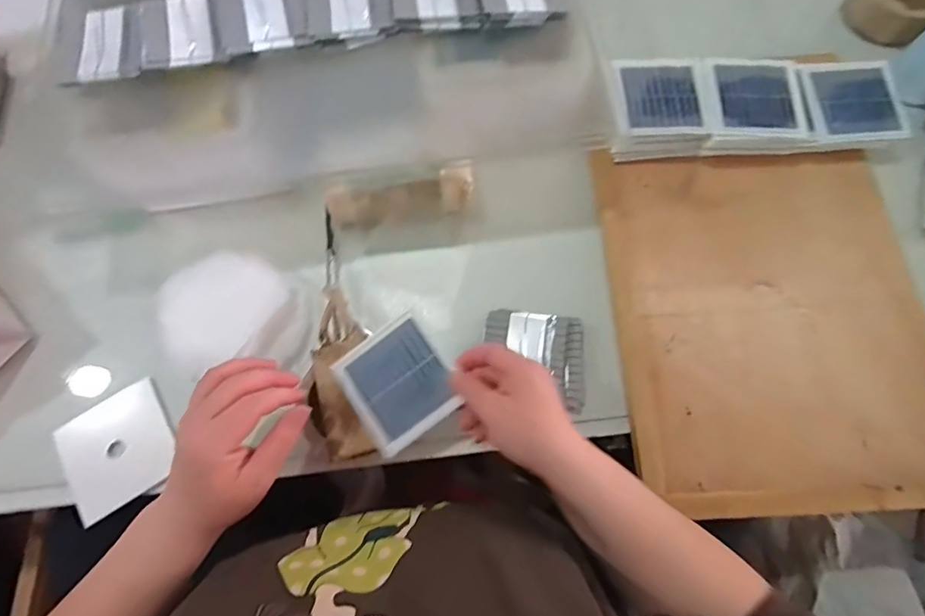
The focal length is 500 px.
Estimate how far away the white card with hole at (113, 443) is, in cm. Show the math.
Opposite edges: (65, 478), (168, 418)
True size ~ 11.5 cm
Size in pixels = sqrt((168 - 65)**2 + (478 - 418)**2) = 119 px
Distance = focal length * true size / size in pixels = 500 * 11.5 / 119 = 48.3 cm
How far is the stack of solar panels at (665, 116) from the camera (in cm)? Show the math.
Opposite edges: (659, 59), (659, 158)
True size ~ 10.8 cm
Size in pixels = 158 - 59 = 99 px
Distance = focal length * true size / size in pixels = 500 * 10.8 / 99 = 54.5 cm
